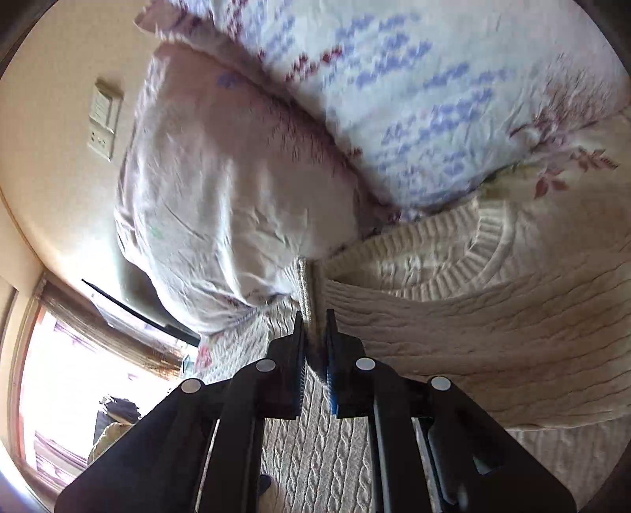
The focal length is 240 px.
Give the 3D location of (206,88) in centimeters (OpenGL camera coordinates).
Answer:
(-10.4, 16.0, -17.6)

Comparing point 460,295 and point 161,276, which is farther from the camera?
point 161,276

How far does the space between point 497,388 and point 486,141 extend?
172 millimetres

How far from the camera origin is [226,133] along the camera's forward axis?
189 millimetres

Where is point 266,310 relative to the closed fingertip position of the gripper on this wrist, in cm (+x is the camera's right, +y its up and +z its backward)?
(-6.9, -3.9, -20.1)

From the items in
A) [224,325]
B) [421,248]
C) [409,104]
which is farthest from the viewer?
[224,325]

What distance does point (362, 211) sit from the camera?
249 millimetres

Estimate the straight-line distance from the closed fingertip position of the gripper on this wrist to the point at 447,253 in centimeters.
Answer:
12.0

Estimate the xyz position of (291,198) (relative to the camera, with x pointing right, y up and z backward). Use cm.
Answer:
(-2.2, 5.4, -22.1)

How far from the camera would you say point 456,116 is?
0.128 m

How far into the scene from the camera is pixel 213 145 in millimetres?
192

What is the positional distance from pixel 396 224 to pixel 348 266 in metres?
0.062

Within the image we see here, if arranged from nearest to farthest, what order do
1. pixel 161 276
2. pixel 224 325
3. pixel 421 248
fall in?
pixel 421 248
pixel 161 276
pixel 224 325

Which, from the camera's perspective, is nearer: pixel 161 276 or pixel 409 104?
pixel 409 104

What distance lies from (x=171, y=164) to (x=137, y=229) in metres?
0.182

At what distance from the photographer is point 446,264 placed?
0.170 m

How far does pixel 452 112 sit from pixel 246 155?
172 millimetres

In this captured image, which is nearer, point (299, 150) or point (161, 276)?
point (299, 150)

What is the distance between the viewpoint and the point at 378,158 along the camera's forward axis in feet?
0.609

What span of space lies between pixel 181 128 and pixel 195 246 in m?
0.144

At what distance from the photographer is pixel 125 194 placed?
0.275 m

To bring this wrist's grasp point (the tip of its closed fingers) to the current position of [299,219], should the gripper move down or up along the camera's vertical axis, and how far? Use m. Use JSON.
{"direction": "up", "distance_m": 0.071}

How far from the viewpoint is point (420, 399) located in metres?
0.063

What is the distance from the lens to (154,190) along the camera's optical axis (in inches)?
9.16

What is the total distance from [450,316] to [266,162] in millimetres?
194

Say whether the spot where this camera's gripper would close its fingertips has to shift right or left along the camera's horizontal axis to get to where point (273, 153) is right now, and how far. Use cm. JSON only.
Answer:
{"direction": "left", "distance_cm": 3.8}

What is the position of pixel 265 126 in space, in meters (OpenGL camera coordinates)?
(-0.046, 0.120, -0.199)
